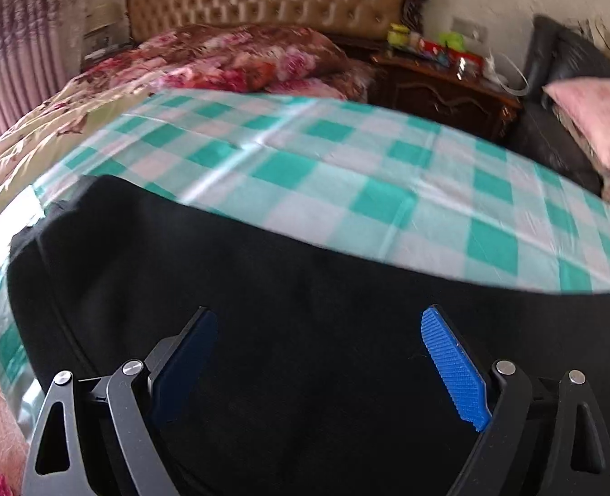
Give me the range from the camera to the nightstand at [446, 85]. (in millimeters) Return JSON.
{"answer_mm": 755}

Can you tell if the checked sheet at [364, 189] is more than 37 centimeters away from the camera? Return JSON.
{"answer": false}

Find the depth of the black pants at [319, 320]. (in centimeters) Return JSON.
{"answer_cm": 17.1}

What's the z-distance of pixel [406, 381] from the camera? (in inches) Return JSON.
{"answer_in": 5.6}

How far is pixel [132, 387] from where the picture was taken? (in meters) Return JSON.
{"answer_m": 0.062}

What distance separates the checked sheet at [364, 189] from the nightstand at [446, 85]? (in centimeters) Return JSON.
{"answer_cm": 82.0}

